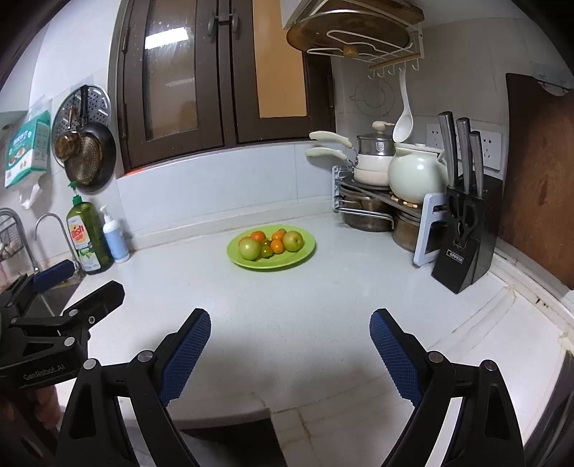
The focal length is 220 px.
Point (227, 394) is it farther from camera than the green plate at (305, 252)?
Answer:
No
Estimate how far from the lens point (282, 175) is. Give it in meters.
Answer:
I'd say 0.675 meters.
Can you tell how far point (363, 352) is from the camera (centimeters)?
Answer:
The camera is 27.2 centimeters from point (363, 352).
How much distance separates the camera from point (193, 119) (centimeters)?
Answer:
Estimated at 57.8 centimeters.
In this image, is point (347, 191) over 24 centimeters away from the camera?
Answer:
Yes
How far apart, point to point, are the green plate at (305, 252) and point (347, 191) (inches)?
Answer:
Close to 9.2 inches.
